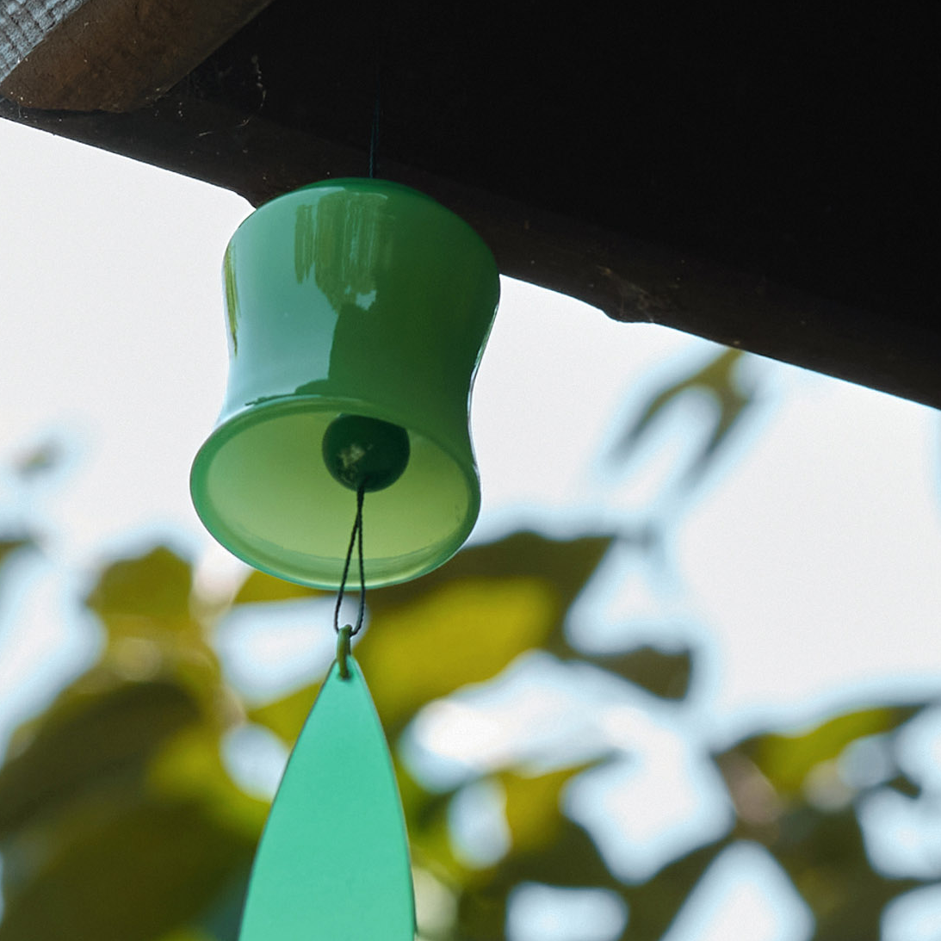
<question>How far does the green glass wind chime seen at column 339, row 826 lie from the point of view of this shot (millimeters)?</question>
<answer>The distance from the camera to the green glass wind chime seen at column 339, row 826 is 892 mm.</answer>
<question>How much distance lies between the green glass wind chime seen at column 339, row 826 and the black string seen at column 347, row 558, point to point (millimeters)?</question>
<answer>The real-world distance between the green glass wind chime seen at column 339, row 826 and the black string seen at column 347, row 558 is approximately 77 mm.</answer>
